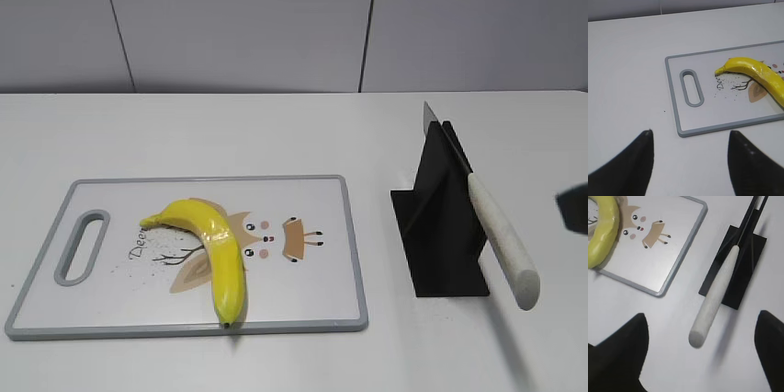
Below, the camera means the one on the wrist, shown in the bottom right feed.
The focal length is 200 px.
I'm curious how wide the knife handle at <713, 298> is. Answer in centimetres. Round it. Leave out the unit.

2

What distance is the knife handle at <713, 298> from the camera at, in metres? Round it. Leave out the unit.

0.22

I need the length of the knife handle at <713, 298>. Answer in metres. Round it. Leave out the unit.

0.13

